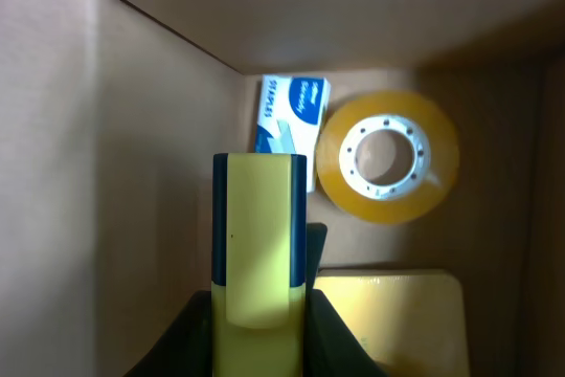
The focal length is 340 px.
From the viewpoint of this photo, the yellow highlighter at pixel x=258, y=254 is 7.6cm away.
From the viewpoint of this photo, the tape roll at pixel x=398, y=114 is 14.6cm away.
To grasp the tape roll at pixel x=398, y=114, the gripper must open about 5.8cm.
